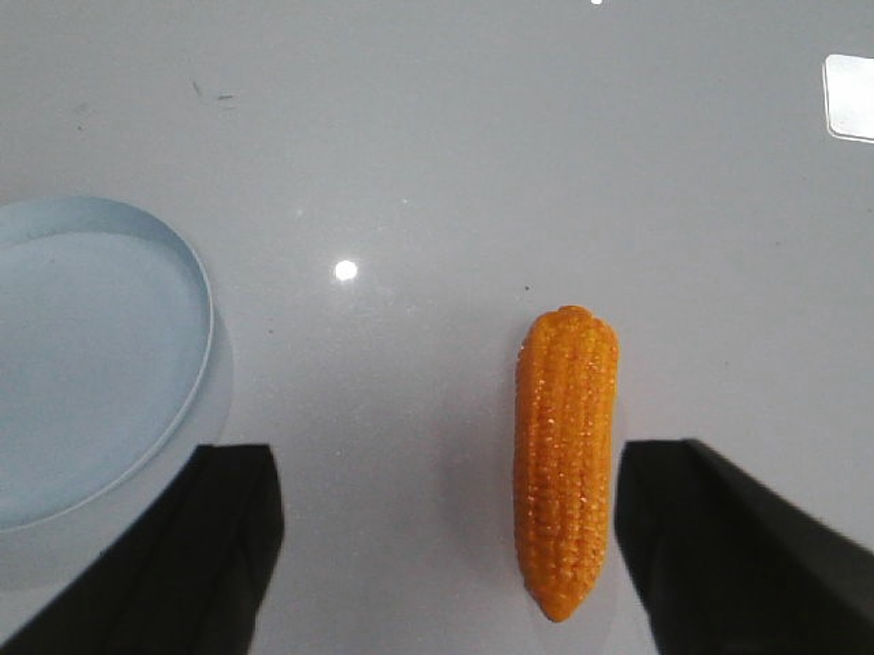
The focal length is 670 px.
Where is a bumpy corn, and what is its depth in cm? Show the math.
Position in the image: (568, 358)
Opposite edges: (552, 619), (570, 308)
Apparent span = √((570 − 552)² + (619 − 308)²) = 312 px
True span ≈ 13.5 cm
Distance = focal length × true span ÷ apparent span = 670 × 13.5 ÷ 312 = 29.0 cm
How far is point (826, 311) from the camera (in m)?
0.363
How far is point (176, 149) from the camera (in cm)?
42.3
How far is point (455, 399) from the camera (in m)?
0.344
